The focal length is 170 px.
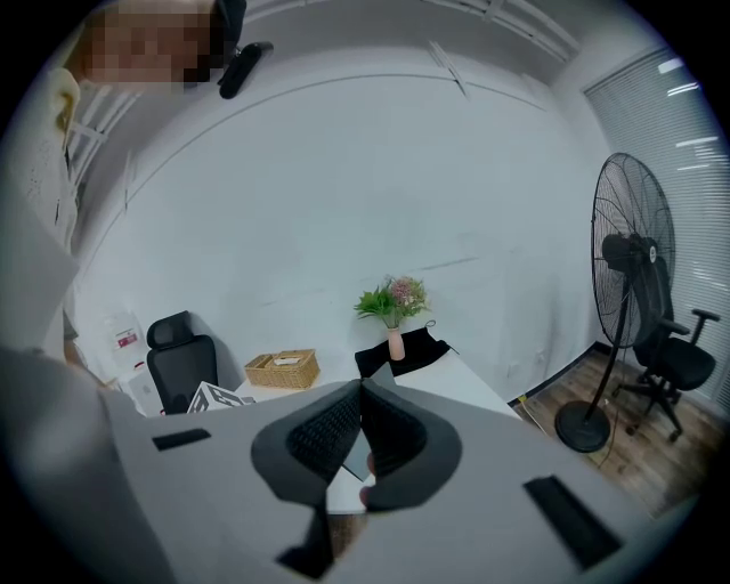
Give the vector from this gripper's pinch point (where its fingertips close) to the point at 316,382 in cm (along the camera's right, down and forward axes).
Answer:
(-16.7, 26.5, 47.0)

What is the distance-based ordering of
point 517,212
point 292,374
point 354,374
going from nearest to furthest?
1. point 292,374
2. point 354,374
3. point 517,212

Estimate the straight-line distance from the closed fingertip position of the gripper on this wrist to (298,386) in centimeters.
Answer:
56.0

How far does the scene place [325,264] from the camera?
68.0 centimetres

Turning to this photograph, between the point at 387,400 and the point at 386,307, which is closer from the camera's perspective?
the point at 387,400

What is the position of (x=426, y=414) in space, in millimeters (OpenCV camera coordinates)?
(27, 52, 64)

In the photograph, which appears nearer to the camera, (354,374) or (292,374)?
(292,374)

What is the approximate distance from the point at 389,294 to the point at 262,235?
1.911 feet

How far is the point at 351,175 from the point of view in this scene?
625 mm

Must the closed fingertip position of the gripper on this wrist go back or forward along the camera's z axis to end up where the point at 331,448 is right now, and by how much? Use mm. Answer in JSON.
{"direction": "back", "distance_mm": 36}

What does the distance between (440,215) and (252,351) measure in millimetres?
1066

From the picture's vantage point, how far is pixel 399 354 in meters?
0.615

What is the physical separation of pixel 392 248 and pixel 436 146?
534 millimetres

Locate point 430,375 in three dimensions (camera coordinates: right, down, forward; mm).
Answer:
(206, 251, 489)

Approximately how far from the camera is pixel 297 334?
71.9 centimetres

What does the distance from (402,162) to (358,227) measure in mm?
349

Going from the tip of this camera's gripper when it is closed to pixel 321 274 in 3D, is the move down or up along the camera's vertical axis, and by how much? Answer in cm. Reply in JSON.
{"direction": "up", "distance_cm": 13.9}

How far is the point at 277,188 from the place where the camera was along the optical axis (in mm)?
624

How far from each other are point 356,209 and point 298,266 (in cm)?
33.1

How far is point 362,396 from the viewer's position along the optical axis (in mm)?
99

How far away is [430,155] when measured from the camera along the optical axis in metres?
0.613

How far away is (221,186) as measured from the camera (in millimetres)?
604

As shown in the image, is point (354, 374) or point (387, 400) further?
point (354, 374)

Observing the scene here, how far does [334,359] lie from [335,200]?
0.672 metres

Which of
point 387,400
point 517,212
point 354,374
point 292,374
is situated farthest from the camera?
point 517,212

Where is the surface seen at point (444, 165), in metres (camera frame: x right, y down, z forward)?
(0.356, -0.577, 0.621)

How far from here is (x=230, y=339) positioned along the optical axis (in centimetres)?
72.1
